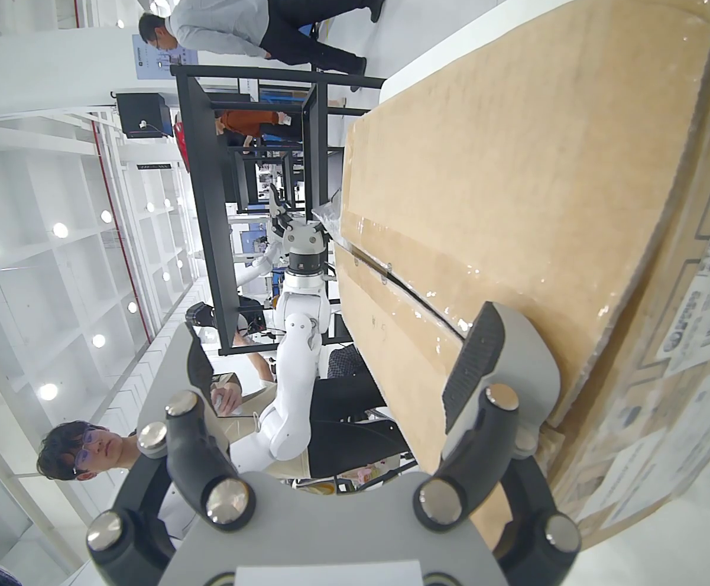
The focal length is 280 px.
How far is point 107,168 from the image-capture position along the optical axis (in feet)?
12.984

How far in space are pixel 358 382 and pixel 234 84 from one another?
313.1 centimetres

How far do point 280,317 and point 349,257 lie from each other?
299 millimetres

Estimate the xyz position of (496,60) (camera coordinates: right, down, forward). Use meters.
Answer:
(0.053, -0.086, 0.102)

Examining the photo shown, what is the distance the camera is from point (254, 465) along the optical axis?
554mm

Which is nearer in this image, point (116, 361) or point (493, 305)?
point (493, 305)

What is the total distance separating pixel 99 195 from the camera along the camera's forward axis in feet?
13.402

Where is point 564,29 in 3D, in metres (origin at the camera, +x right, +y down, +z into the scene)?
(0.063, -0.079, 0.079)

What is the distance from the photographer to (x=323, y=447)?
0.926 meters

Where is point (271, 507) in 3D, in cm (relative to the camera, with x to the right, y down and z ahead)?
(-1.6, 4.2, 5.4)

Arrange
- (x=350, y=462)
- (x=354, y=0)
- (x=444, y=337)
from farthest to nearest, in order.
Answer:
(x=354, y=0) > (x=350, y=462) > (x=444, y=337)

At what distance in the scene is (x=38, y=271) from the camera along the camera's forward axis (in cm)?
305.6

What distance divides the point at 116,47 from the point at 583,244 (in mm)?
4415

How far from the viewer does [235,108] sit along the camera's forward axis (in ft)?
3.094

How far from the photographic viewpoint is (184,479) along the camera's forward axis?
5.9cm

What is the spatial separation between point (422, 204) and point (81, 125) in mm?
5578

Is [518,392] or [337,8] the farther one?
[337,8]

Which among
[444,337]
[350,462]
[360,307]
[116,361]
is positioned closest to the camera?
[444,337]

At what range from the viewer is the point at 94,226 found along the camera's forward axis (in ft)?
13.004

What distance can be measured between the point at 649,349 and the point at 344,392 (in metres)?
1.030

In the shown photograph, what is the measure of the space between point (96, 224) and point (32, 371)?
2.216m

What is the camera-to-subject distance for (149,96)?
9.521ft

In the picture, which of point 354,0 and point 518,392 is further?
point 354,0
